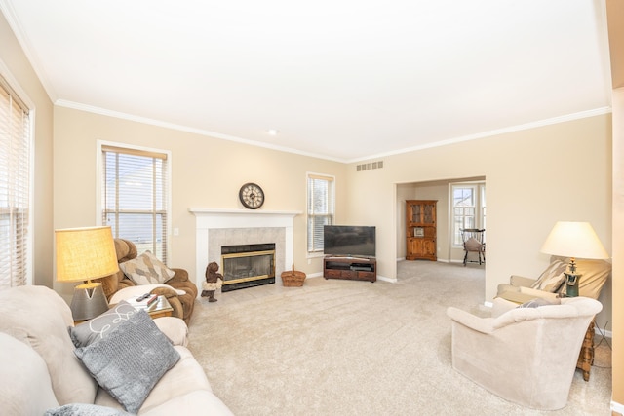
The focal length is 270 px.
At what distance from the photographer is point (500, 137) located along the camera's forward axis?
4.00 meters

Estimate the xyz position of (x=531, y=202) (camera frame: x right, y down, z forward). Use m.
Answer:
(2.99, -0.08, 3.71)

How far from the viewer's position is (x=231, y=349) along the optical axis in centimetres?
272

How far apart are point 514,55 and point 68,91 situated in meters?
4.29

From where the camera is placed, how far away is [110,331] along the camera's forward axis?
1.46 metres

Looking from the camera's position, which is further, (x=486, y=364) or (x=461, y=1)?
(x=486, y=364)

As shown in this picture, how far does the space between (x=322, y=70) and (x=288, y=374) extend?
105 inches

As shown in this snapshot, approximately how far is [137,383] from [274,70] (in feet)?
7.95

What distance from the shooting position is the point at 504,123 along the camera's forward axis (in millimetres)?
3734

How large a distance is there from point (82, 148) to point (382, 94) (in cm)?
364

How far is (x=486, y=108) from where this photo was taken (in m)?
3.24

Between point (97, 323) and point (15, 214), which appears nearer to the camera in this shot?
point (97, 323)

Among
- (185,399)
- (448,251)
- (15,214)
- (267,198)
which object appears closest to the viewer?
(185,399)

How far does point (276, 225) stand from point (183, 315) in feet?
8.05

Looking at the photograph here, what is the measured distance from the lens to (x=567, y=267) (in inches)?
107

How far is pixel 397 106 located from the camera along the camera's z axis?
322 centimetres

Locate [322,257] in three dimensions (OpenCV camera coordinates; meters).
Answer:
(0.22, 1.09, 6.00)

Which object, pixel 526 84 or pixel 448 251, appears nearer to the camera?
pixel 526 84

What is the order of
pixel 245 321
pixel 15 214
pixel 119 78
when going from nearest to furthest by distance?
pixel 15 214 → pixel 119 78 → pixel 245 321

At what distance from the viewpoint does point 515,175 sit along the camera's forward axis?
12.7 ft

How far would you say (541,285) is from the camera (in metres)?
2.96

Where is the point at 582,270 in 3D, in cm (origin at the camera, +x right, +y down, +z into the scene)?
(279, 64, 281)

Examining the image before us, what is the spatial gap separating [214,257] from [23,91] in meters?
2.98
